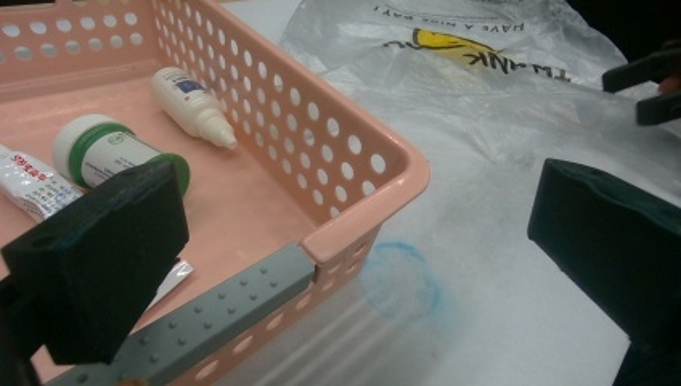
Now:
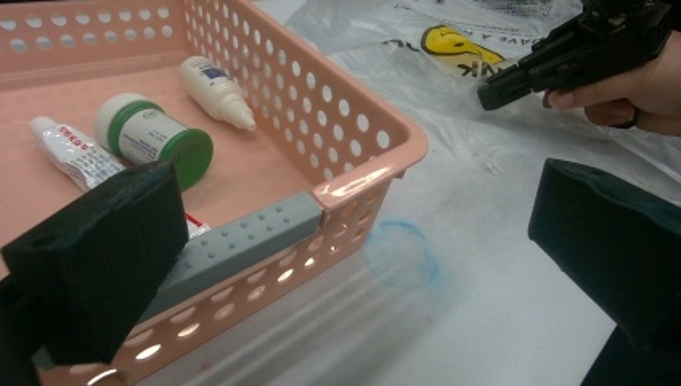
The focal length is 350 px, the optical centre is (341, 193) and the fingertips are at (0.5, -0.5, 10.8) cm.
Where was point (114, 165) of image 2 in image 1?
[77, 197]
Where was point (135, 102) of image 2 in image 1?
[100, 124]
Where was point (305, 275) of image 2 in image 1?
[297, 314]
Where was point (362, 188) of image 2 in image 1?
[357, 234]
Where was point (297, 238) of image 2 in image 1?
[286, 300]
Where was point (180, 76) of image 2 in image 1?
[152, 89]
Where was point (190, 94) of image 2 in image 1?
[163, 108]
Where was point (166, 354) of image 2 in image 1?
out of view
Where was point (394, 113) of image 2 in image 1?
[391, 136]
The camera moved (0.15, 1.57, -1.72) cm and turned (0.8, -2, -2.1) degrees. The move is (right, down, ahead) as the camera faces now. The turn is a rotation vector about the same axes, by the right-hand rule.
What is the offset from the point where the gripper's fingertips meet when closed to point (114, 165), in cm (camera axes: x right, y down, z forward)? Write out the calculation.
In image 1: (77, 197)
Lens distortion: small
Corrected for the turn = (77, 197) rotated by (-0.8, 2, 2.1) degrees = (96, 193)
Disparity in y = 193 - 165 = 28 px
Pixels from centre = 193 - 193 = 0 px
Depth = (focal length * move down - pixels from centre * move ahead) / disparity = (350 * 1.57 - 0 * (-1.72)) / 28 = (549.5 - 0) / 28 = 549.5 / 28 = 19.6 cm
Right of the camera = (x - centre x) * depth / focal length = (114 - 341) * 19.6 / 350 = -12.7 cm
Down from the camera = (y - centre y) * depth / focal length = (165 - 193) * 19.6 / 350 = -1.6 cm
Offset = (right, down, depth) - fingertips = (-12.7, -1.6, 19.6) - (0.5, -0.5, 10.8) = (-13.2, -1.1, 8.8) cm
Between the fingers? no
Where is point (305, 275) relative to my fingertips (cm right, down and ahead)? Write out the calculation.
In image 1: (297, 314)
Lens distortion: small
Corrected for the turn = (297, 314) rotated by (-0.8, 2, 2.1) degrees = (305, 318)
Disparity in y = 318 - 275 = 43 px
Pixels from centre = 318 - 193 = 125 px
Depth = (focal length * move down - pixels from centre * move ahead) / disparity = (350 * 1.57 - 125 * (-1.72)) / 43 = (549.5 - (-215)) / 43 = 764.5 / 43 = 17.8 cm
Right of the camera = (x - centre x) * depth / focal length = (305 - 341) * 17.8 / 350 = -1.8 cm
Down from the camera = (y - centre y) * depth / focal length = (275 - 193) * 17.8 / 350 = 4.2 cm
Offset = (right, down, depth) - fingertips = (-1.8, 4.2, 17.8) - (0.5, -0.5, 10.8) = (-2.3, 4.7, 7.0) cm
Between the fingers? no
